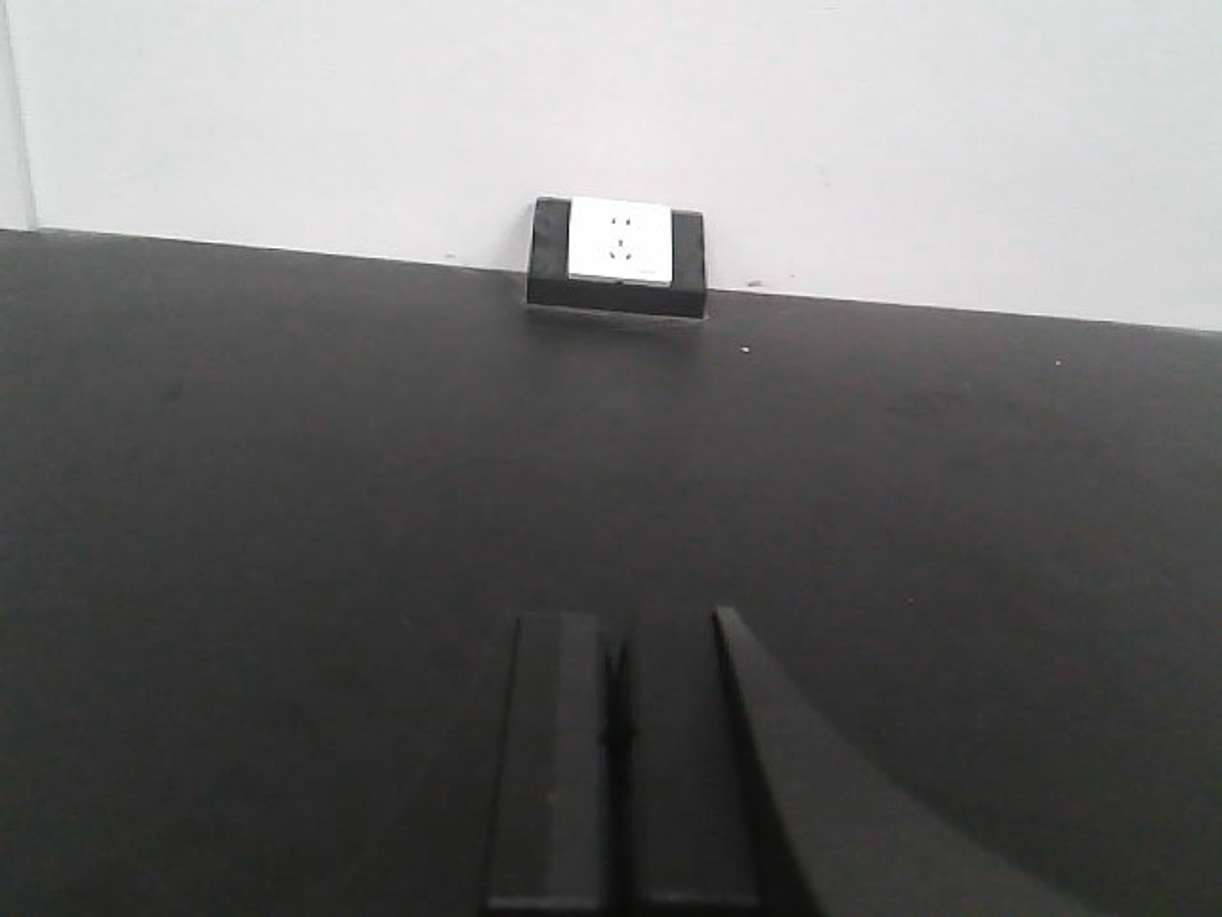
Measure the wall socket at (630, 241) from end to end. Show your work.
Real span ≈ 8.4 cm
Edges: (570, 237), (671, 245)
Span in pixels = √((671 − 570)² + (245 − 237)²) = 101 px
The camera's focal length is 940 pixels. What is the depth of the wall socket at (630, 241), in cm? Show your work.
Distance = focal length × real span ÷ span in pixels = 940 × 8.4 ÷ 101 = 78.2 cm
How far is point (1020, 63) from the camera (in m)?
0.772
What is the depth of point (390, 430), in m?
0.538
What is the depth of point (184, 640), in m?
0.364
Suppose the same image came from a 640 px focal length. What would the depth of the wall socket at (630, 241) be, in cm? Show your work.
Distance = focal length × real span ÷ span in pixels = 640 × 8.4 ÷ 101 = 53.2 cm
